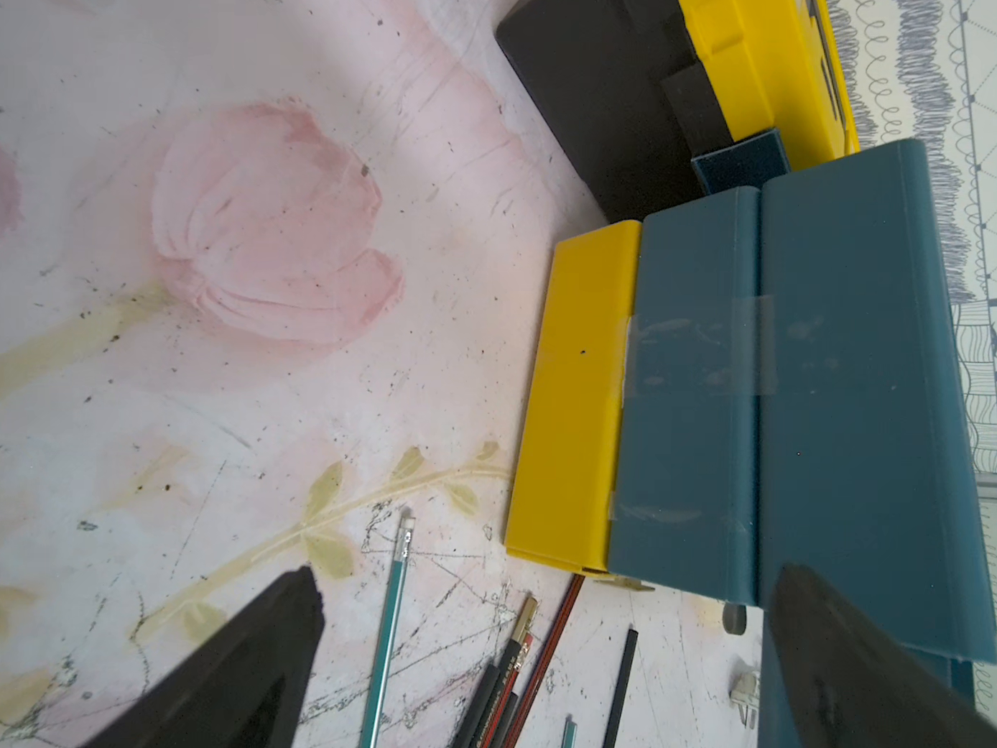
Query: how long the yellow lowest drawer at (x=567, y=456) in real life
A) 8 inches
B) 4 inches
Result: A) 8 inches
